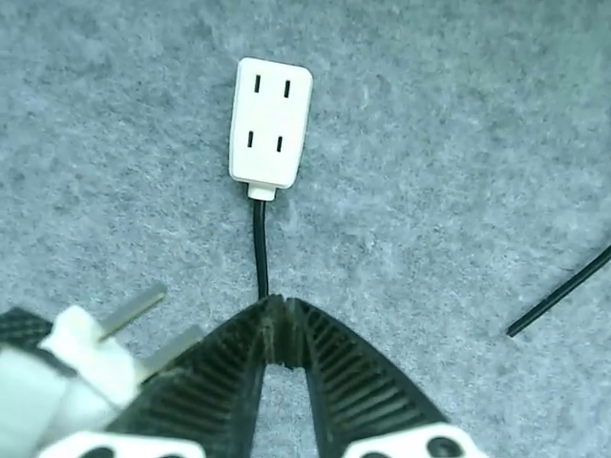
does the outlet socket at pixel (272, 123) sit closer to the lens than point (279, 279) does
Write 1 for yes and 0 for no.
1
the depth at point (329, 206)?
About 201mm.
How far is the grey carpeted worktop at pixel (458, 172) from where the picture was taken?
About 198mm.
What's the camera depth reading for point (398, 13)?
About 192mm.
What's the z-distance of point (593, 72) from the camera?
About 192mm.
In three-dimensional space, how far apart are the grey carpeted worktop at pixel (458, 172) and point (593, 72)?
About 73mm.
